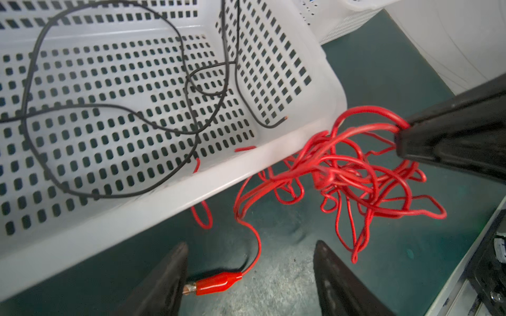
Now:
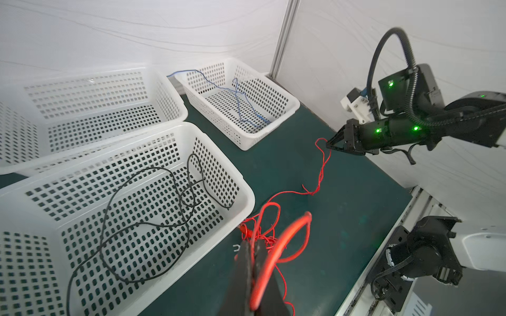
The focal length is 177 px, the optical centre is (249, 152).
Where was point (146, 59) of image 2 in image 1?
out of view
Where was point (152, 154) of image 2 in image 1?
out of view
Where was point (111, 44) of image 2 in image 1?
out of view
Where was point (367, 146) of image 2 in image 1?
moved
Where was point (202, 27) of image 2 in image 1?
out of view
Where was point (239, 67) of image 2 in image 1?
out of view
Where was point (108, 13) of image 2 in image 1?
out of view
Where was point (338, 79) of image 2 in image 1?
out of view
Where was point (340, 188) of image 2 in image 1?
hidden
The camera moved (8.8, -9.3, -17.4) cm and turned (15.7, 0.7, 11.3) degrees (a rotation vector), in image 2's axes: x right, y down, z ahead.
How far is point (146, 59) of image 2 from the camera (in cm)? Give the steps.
In image 1: out of view, so can't triangulate
Depth: about 53.2 cm
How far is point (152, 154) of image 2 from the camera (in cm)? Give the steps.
In image 1: out of view, so can't triangulate
Depth: about 41.0 cm
